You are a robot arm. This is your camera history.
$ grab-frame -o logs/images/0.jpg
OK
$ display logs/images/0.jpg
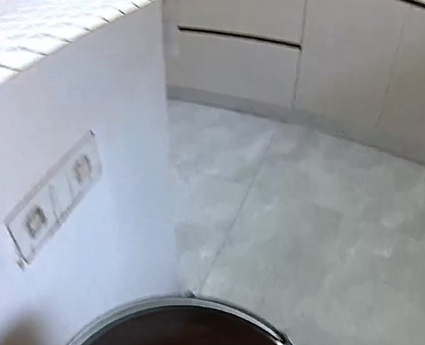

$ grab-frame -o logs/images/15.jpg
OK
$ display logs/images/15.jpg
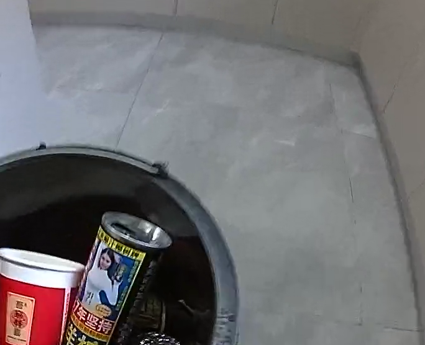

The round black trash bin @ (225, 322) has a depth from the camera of 0.20 m.
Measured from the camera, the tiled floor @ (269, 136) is 1.32 m away.
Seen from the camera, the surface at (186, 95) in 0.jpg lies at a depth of 1.99 m.
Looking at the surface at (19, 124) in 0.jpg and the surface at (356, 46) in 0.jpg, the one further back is the surface at (356, 46) in 0.jpg.
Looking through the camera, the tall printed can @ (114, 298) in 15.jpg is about 0.24 m away.
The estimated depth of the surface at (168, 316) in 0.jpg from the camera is 0.34 m.
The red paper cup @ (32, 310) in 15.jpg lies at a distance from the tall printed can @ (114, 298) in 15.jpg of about 0.06 m.
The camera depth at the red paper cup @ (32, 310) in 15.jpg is 0.23 m.
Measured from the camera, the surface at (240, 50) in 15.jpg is 1.69 m away.
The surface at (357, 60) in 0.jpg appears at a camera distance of 1.54 m.
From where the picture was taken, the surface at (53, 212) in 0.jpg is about 0.46 m away.
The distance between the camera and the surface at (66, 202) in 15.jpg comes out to 0.30 m.
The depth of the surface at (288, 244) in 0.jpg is 1.27 m.
